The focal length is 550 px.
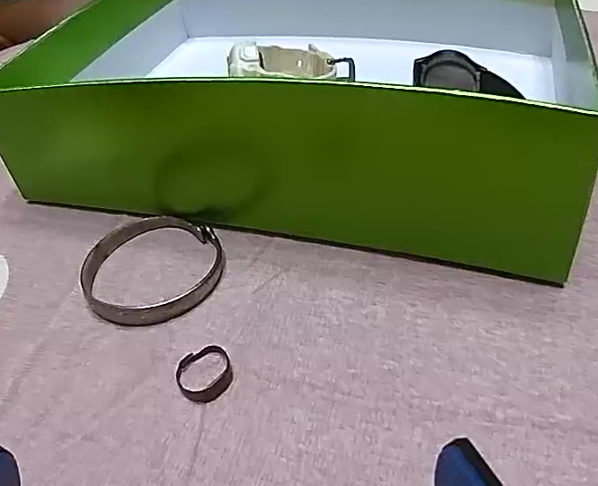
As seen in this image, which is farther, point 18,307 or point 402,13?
point 402,13

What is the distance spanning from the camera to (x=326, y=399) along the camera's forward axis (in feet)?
0.570

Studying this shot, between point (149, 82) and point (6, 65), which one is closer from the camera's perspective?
point (149, 82)

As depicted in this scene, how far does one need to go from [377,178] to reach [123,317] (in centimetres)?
10.9

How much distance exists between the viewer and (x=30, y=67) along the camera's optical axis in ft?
0.879

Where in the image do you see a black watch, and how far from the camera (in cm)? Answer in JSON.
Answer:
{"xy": [463, 73], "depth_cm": 26.8}

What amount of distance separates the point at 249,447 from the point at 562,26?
10.34 inches

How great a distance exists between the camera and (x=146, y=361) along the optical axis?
0.193m

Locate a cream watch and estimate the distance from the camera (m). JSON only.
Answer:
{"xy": [283, 62], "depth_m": 0.320}

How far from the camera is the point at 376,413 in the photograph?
168 millimetres

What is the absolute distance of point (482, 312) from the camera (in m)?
0.191

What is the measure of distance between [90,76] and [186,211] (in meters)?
0.139

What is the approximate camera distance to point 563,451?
148 mm

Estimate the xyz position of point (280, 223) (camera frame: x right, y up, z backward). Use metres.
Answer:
(-0.008, 0.008, -0.226)

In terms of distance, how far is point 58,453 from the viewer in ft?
0.547

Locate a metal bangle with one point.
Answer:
[148,313]

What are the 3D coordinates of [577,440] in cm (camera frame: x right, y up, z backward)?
(9.0, -5.9, -15.0)

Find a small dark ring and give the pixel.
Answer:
[186, 383]

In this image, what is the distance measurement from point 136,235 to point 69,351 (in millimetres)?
66

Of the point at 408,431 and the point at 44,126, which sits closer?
the point at 408,431

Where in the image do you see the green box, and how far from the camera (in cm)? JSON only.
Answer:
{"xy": [328, 163], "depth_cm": 19.4}

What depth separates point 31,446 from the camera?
0.557 feet
